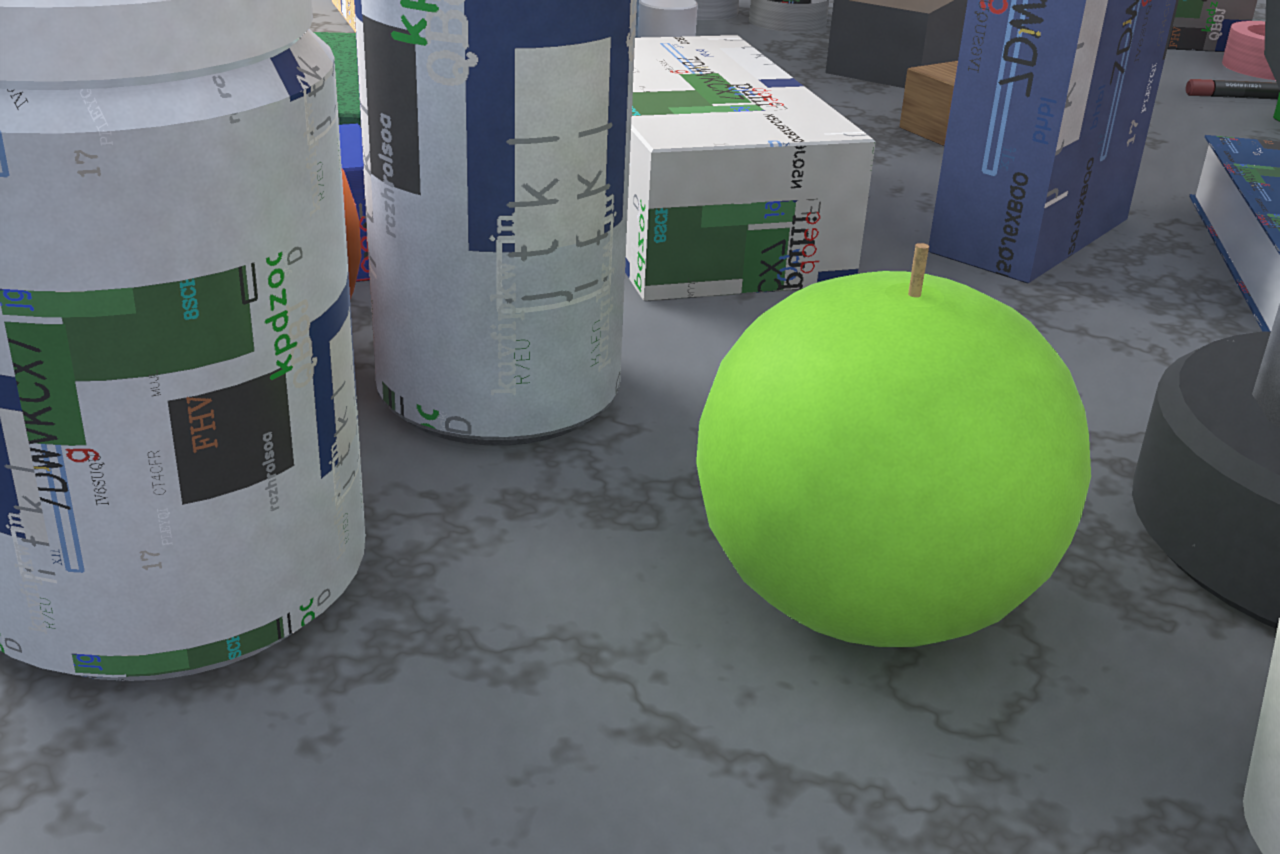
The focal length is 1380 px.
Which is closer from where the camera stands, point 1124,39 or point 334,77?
point 334,77

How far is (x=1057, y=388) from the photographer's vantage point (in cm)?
26.0

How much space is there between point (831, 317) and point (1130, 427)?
0.152 m

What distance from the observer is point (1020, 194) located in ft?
1.474

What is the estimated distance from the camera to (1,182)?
0.212 m

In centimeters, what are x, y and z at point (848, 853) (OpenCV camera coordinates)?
(3.6, 7.4, 23.9)

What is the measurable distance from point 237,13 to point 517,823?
0.471ft

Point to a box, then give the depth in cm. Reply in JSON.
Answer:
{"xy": [737, 175], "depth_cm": 42.0}

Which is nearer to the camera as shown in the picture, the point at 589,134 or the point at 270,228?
the point at 270,228

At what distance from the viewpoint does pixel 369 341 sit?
15.78 inches

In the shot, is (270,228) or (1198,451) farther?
(1198,451)

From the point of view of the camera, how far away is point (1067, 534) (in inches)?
10.44

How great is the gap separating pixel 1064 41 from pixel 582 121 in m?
0.185

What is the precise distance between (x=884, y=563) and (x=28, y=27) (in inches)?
6.54

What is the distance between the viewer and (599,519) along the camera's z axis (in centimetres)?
32.5

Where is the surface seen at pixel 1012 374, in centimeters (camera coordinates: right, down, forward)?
(6.9, -1.0, 25.4)

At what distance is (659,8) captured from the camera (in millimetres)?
671

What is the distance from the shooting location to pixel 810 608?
0.266 metres
